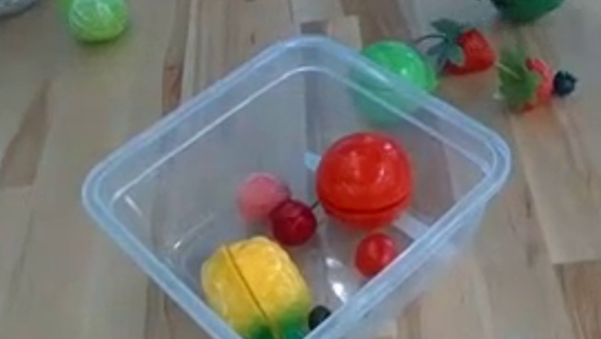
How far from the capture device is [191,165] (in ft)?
1.375

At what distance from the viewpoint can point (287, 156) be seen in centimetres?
45.9

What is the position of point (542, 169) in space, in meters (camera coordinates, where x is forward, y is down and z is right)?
(0.412, 0.000, 0.142)

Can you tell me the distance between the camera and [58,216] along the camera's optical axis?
0.465m

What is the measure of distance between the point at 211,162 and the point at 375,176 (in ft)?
0.327

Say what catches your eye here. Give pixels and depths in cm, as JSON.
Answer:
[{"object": "red tomato", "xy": [367, 176], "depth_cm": 39.1}, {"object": "yellow lemon", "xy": [251, 278], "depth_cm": 35.8}]

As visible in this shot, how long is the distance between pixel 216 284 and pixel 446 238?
0.119m

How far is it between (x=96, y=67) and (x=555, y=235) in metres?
0.364

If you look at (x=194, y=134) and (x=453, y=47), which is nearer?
(x=194, y=134)

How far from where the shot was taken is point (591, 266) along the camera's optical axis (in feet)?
1.198

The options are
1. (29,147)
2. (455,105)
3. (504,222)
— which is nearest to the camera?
(504,222)

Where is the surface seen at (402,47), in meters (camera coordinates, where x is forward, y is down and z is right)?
(0.474, -0.078, 0.067)

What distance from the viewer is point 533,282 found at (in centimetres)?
36.6

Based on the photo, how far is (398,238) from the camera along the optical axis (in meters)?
0.402

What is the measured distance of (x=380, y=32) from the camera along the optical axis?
54.2cm

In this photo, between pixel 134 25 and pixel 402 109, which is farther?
pixel 134 25

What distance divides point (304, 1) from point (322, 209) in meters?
0.223

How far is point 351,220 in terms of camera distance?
39.5 centimetres
